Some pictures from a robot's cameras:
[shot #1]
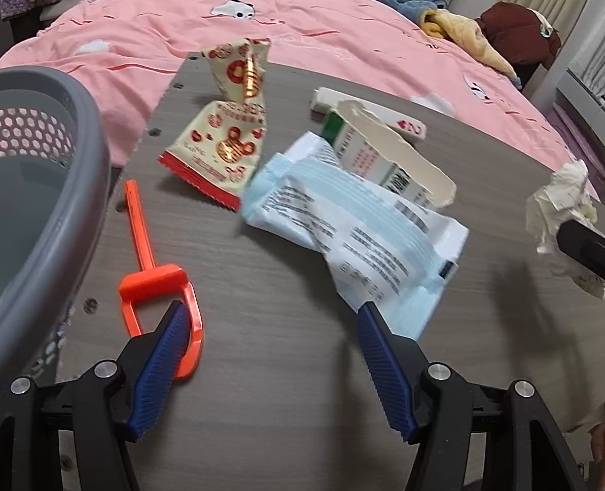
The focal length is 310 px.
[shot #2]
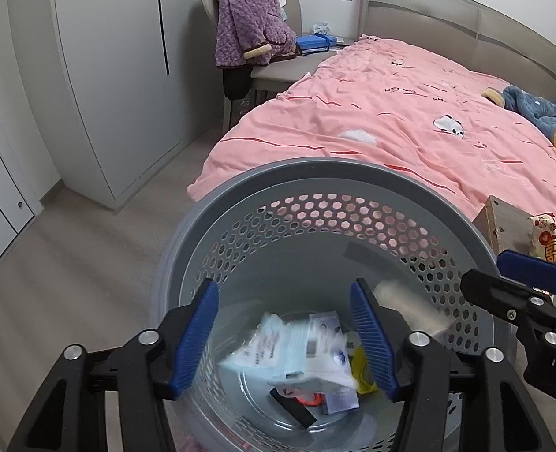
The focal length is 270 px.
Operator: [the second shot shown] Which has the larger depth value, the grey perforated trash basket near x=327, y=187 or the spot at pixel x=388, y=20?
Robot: the spot at pixel x=388, y=20
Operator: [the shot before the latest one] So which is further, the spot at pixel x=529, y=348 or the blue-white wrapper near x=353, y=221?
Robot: the spot at pixel x=529, y=348
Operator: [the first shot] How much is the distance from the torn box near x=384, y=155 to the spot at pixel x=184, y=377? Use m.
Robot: 0.141 m
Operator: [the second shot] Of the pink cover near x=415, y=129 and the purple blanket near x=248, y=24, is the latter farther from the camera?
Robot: yes
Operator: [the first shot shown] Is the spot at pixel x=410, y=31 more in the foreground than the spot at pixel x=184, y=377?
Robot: no
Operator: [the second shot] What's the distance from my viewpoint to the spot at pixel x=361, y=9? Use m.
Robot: 1.494 m
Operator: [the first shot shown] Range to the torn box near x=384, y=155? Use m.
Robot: 0.155 m
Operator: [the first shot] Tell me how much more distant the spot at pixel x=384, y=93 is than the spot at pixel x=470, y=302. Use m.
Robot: 0.098 m
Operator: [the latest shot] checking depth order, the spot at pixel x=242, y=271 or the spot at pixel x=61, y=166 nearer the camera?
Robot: the spot at pixel x=242, y=271
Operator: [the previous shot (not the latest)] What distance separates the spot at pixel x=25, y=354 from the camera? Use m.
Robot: 0.079 m
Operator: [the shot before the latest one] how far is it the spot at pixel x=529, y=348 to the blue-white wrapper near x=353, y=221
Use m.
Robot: 0.164 m
